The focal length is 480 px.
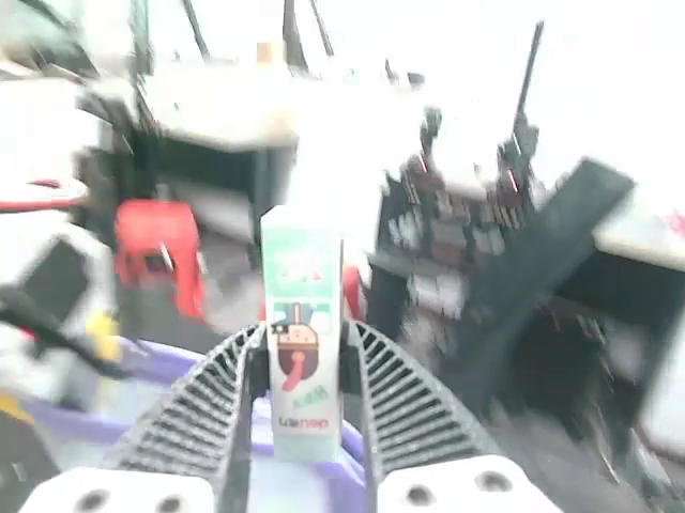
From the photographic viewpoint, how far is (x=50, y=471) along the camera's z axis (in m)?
0.331

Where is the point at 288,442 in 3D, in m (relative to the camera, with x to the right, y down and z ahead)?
(-0.017, 0.050, 0.130)

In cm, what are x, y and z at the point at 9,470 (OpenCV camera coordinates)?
(-23.5, 14.7, 32.8)

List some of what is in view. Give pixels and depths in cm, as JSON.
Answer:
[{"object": "small white-and-green rectangular block", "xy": [303, 311], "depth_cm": 11.8}]

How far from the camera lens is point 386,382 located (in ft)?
0.349

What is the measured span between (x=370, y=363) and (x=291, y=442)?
0.036 meters

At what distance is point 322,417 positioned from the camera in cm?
12.8

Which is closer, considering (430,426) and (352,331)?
(430,426)

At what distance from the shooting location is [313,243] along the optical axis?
113mm

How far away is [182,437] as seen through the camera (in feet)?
0.292

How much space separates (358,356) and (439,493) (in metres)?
0.048

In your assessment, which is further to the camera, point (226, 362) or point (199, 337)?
point (199, 337)

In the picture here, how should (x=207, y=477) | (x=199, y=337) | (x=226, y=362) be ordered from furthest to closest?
(x=199, y=337), (x=226, y=362), (x=207, y=477)

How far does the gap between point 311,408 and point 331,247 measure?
0.045 m

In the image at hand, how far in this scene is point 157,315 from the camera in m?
0.537

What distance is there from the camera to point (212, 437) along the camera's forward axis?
0.089 meters

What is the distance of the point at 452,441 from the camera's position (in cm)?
9.2
